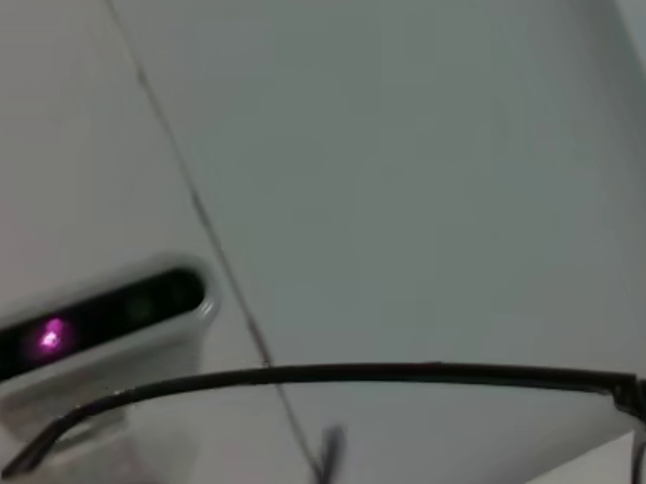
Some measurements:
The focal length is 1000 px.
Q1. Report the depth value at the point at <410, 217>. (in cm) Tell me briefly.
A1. Roughly 77.7 centimetres from the viewpoint.

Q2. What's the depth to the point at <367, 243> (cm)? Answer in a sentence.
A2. The depth is 77.2 centimetres.

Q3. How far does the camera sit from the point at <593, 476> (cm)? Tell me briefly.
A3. Close to 79.3 centimetres.

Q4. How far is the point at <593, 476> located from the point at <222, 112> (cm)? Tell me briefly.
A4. Around 40.4 centimetres, point to point.

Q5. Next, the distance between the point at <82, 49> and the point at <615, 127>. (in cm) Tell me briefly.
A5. Close to 41.9 centimetres.

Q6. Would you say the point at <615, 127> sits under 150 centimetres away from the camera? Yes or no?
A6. yes

